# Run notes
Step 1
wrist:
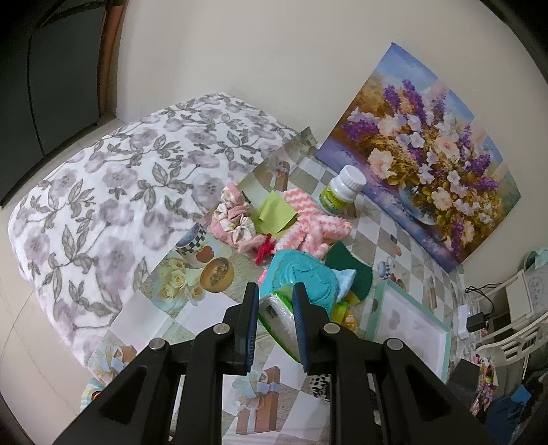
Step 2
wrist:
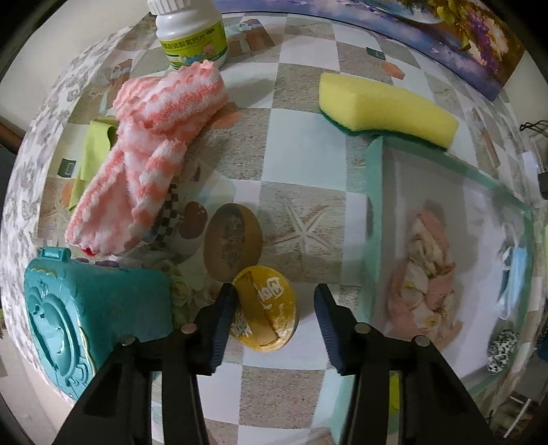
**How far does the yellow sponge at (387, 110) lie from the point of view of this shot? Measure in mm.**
Approximately 95 mm.

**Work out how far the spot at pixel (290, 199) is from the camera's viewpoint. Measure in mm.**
Its depth is about 142 mm.

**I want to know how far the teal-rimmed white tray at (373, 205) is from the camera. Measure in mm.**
Depth: 121 mm.

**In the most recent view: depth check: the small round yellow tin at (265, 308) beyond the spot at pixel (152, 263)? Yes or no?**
No

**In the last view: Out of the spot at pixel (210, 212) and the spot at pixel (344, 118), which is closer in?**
The spot at pixel (344, 118) is the nearer one.

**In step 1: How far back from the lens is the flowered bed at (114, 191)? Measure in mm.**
It's 264 mm away.

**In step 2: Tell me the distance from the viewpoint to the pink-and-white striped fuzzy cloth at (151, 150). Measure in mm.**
The depth is 113 mm.

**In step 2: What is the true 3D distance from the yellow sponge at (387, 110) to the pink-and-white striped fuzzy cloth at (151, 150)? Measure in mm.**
The distance is about 149 mm.

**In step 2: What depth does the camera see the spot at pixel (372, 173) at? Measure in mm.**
About 123 mm from the camera.

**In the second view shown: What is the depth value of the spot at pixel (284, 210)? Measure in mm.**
142 mm.

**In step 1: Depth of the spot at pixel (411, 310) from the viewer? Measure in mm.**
Estimated at 363 mm.

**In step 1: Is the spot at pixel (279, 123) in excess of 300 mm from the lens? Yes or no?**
Yes

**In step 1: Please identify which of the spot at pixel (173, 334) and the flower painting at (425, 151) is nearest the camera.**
The spot at pixel (173, 334), it seems.

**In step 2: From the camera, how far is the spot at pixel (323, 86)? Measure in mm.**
Somewhere near 110 mm.

